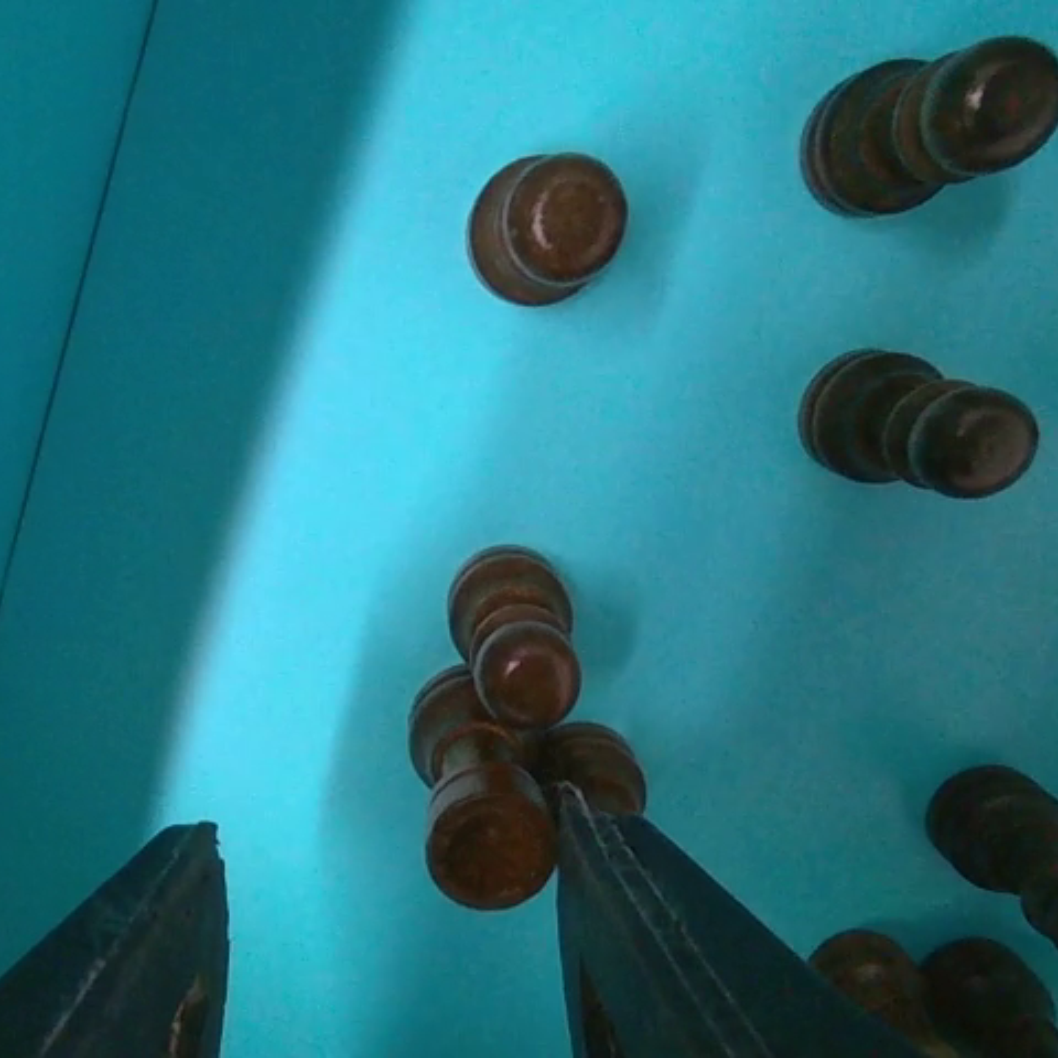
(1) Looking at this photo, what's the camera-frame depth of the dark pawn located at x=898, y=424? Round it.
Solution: Somewhere near 0.10 metres.
